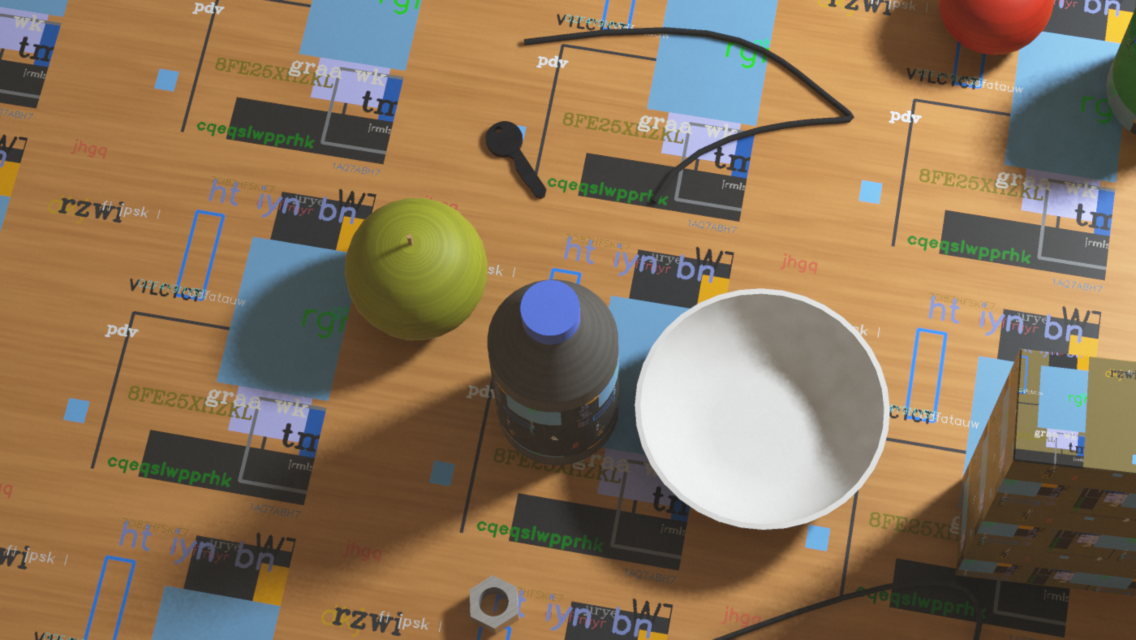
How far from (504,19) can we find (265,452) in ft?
0.991

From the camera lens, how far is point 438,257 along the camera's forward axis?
1302mm

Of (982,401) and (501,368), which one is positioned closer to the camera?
(501,368)

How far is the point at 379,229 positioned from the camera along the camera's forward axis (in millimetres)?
1311

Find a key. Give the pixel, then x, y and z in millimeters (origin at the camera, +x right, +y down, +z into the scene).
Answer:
(511, 149), at (-33, -100, 1399)

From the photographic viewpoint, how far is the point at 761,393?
1341mm

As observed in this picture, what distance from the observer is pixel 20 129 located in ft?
4.641

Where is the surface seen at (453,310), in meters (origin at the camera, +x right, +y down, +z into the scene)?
(-0.063, -0.005, 1.314)

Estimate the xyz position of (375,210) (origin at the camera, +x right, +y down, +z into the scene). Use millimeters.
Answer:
(-108, -61, 1333)

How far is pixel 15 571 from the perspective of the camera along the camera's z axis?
1.317m

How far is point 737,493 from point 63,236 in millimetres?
419

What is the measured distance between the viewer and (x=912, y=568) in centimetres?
130.7

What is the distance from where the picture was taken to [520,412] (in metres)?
1.263

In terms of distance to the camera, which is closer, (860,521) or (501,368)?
(501,368)

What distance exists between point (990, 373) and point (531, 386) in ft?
0.928

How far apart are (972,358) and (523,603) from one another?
0.950ft

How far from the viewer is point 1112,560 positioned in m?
1.242

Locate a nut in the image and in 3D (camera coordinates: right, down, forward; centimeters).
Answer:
(489, 589), at (-4.3, 14.6, 129.7)
